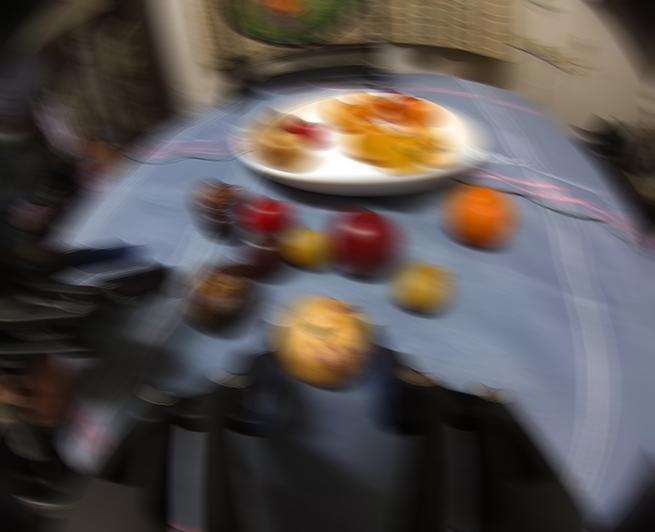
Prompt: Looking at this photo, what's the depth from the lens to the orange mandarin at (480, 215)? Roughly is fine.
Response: about 138 mm

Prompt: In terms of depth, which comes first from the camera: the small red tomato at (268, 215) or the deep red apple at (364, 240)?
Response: the deep red apple

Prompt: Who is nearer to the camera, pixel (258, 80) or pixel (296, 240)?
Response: pixel (296, 240)

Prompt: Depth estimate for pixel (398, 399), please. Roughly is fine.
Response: about 68 mm

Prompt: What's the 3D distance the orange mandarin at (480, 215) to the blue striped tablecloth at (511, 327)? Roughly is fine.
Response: about 73 mm

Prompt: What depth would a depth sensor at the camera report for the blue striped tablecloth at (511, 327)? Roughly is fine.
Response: about 115 mm

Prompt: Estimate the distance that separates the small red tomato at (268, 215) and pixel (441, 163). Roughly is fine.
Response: about 168 mm

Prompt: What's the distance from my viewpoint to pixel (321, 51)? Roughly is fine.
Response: about 390 mm

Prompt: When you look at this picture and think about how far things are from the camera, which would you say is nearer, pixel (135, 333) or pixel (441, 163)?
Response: pixel (135, 333)

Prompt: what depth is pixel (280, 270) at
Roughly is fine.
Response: about 158 mm

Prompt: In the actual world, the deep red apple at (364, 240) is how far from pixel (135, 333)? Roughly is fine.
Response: about 176 mm

